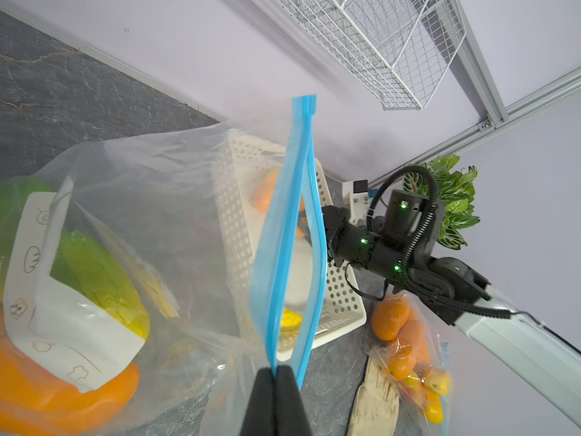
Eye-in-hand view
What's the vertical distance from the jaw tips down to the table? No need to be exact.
281mm
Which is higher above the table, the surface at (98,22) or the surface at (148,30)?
the surface at (148,30)
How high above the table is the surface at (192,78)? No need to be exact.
26mm
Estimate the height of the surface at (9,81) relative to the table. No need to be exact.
0mm
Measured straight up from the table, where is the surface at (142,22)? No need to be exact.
65mm
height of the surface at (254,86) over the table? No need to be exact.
78mm
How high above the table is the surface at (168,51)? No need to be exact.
46mm
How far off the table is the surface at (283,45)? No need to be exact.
170mm
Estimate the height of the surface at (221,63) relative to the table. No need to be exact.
81mm
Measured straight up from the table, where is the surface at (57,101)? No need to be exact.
0mm
